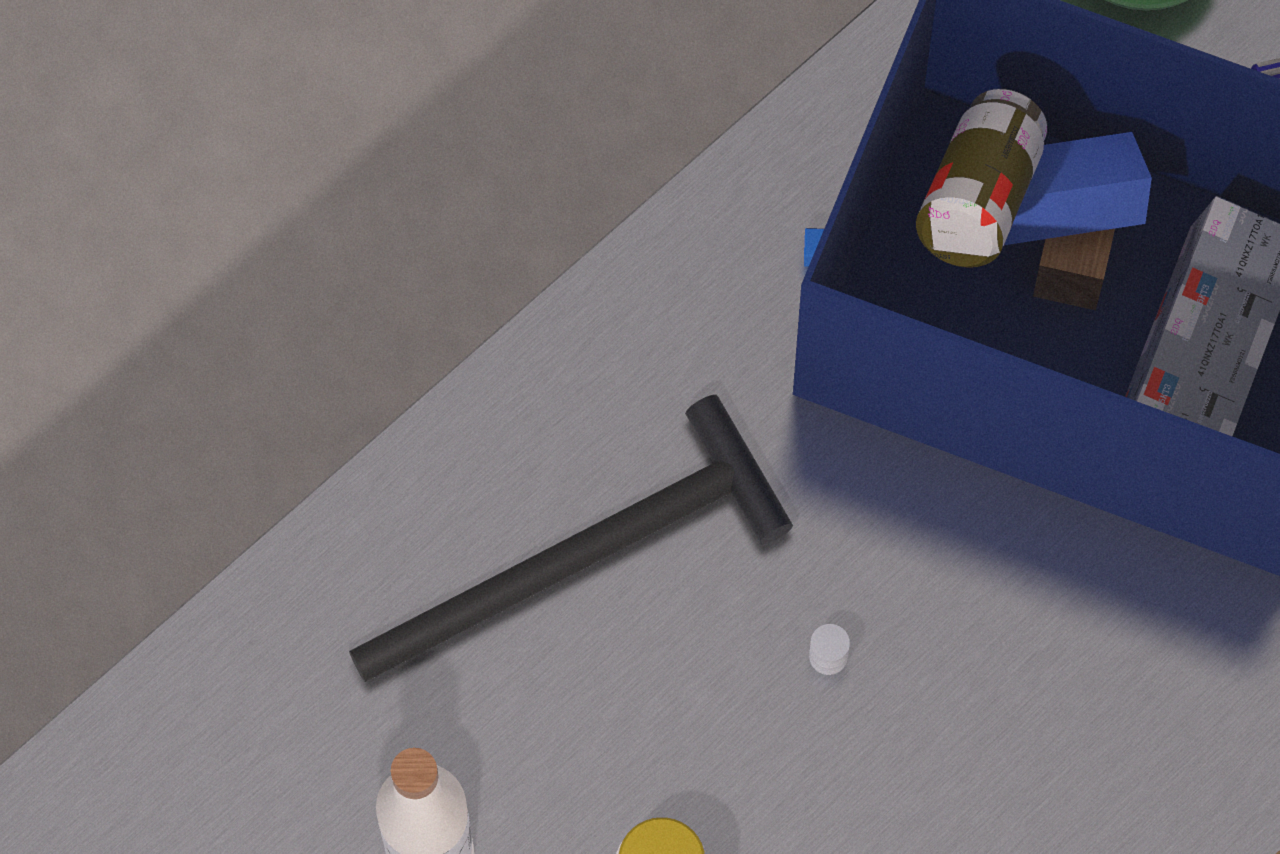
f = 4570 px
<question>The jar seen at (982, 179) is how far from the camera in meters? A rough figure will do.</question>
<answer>3.1 m</answer>
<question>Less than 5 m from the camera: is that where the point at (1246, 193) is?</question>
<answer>yes</answer>
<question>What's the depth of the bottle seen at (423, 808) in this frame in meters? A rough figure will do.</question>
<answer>3.0 m</answer>
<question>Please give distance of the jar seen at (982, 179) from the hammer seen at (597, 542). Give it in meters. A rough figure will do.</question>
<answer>0.4 m</answer>
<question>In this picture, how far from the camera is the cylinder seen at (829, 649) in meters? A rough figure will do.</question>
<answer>3.2 m</answer>
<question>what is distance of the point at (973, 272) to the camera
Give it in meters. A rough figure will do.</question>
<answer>3.3 m</answer>
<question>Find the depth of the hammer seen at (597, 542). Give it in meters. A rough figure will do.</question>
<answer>3.2 m</answer>
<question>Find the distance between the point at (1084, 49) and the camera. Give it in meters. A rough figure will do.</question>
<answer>3.2 m</answer>
